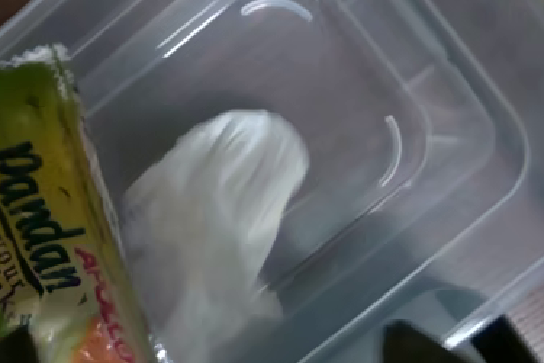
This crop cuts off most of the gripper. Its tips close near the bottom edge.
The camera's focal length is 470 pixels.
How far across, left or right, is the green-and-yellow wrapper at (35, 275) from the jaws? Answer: Left by 4.2 centimetres.
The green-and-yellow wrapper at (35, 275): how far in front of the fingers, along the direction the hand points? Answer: 2.6 centimetres.
